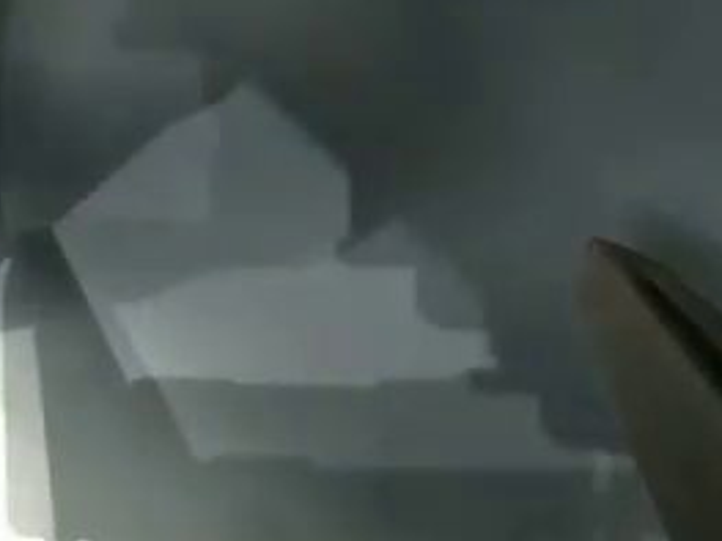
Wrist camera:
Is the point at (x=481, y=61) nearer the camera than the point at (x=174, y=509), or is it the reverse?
point at (x=174, y=509)
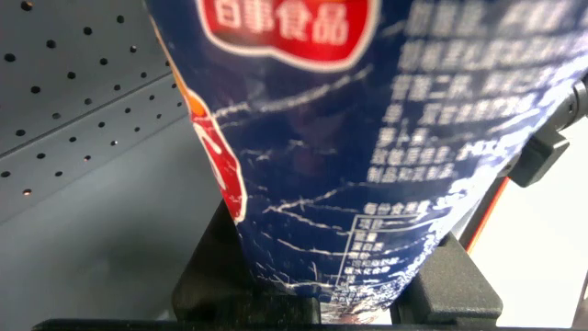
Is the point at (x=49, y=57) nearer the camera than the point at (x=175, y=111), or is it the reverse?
point at (x=49, y=57)
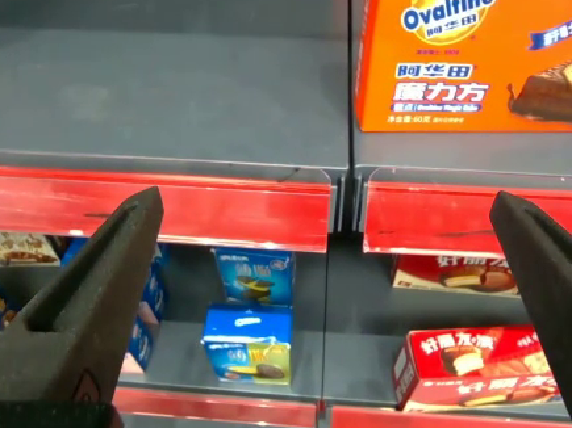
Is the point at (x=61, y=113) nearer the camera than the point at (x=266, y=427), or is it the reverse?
point at (x=61, y=113)
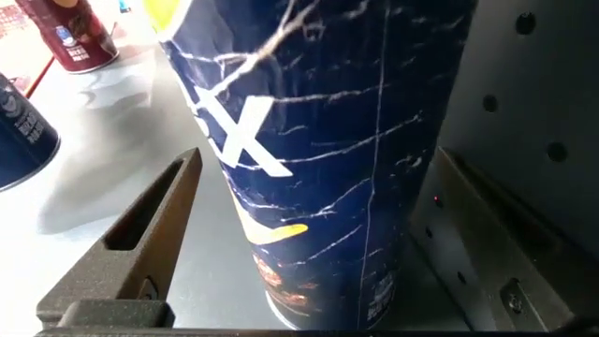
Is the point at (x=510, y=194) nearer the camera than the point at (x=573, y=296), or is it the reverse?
point at (x=573, y=296)
